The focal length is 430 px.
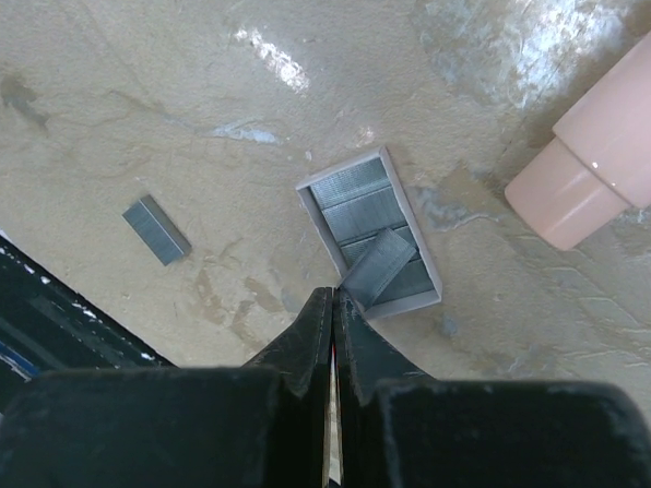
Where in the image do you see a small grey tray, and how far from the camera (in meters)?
[418, 294], 0.153 meters

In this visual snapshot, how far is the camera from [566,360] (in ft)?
0.502

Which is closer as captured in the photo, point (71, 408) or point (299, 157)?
point (71, 408)

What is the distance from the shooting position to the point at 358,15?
12.5 cm

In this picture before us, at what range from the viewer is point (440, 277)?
0.152 m

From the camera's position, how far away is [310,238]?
159mm

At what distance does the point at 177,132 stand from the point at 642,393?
0.632 feet

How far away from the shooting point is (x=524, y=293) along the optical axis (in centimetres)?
14.6

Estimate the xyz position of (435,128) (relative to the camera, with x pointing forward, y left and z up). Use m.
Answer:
(0.132, -0.034, 0.036)

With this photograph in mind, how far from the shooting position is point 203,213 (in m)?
0.167

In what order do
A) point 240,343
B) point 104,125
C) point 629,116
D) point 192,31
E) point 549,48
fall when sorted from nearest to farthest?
point 629,116
point 549,48
point 192,31
point 104,125
point 240,343

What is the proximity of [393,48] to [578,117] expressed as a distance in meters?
0.055

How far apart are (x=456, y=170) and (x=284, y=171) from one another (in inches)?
2.28

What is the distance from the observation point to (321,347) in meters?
0.092

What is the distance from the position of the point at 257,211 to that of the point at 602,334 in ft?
0.427

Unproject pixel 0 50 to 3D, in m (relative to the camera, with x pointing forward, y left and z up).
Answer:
(0.160, 0.120, 0.071)

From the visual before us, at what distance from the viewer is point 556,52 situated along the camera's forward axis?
115 millimetres

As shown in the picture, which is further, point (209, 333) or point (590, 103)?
point (209, 333)
